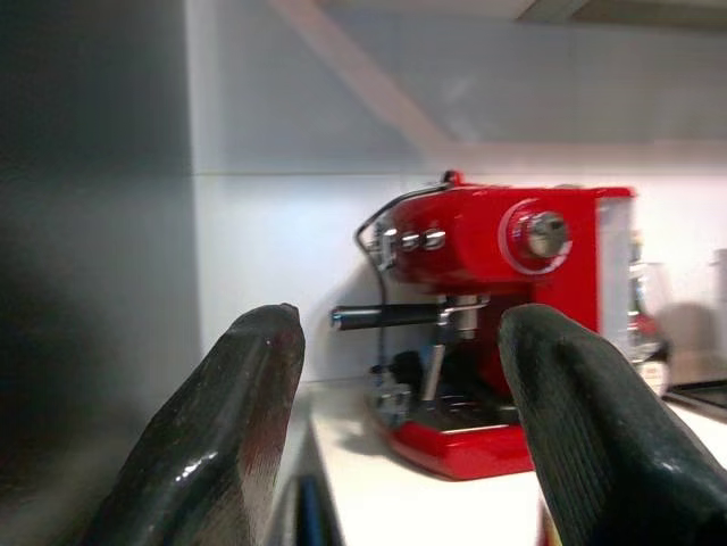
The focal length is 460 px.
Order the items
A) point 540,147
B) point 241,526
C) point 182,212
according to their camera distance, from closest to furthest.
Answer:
point 241,526 → point 182,212 → point 540,147

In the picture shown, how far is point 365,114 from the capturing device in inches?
25.14

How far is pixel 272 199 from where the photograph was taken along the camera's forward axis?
61.9 cm

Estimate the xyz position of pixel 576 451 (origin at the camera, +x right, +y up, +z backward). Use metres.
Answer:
(0.031, -0.025, -0.068)

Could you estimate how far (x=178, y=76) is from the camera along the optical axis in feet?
1.879

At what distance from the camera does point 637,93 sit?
2.651 ft

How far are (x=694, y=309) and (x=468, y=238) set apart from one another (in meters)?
0.604

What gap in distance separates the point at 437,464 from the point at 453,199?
0.257 m

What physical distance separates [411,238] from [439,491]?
0.241 meters

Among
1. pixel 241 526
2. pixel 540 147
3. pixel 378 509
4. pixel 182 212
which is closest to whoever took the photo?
pixel 241 526

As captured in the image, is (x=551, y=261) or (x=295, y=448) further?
(x=295, y=448)

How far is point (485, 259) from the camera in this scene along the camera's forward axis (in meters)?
0.446

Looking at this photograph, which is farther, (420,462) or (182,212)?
(182,212)

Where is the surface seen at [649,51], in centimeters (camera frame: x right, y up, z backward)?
(49.9, 39.9, -80.9)

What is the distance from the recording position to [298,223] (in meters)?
0.627

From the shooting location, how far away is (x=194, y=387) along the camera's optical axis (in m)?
0.068

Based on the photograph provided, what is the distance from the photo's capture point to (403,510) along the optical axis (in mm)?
399

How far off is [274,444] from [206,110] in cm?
60.4

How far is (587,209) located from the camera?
0.465 meters

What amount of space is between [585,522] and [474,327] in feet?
1.564

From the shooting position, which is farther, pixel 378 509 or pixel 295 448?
pixel 295 448

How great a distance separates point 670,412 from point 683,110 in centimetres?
97.4

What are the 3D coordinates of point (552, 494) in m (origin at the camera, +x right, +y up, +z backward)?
(0.031, -0.036, -0.076)
